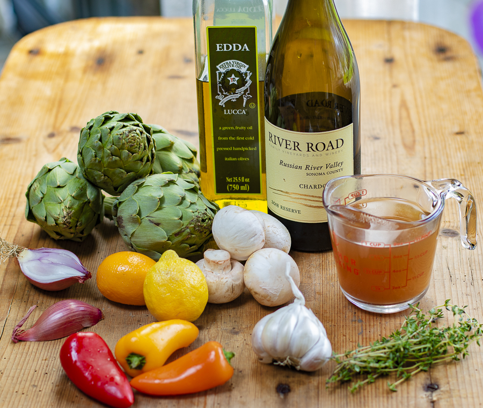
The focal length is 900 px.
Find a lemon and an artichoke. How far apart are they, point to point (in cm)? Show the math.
Lemon: at (175, 289), depth: about 67.4 cm
Artichoke: at (164, 215), depth: about 73.2 cm
Difference across the image: about 5.6 cm
Depth difference = 73.2 - 67.4 = 5.8 cm
Total distance = sqrt(difference across the image^2 + depth difference^2) = sqrt(5.6^2 + 5.8^2) = 8.1 cm
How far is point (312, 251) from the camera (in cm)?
78.1
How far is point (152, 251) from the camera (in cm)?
74.2
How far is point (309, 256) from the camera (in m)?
0.777
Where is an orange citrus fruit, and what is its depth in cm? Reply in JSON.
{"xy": [124, 277], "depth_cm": 70.5}
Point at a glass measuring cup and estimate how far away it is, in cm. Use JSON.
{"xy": [390, 235], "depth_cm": 65.8}
